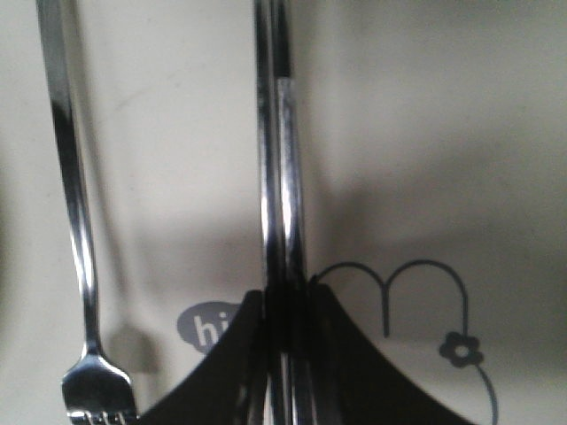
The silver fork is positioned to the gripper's left.
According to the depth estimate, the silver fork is 5.3 inches from the camera.
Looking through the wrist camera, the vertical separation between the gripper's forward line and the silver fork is 1.2 inches down.
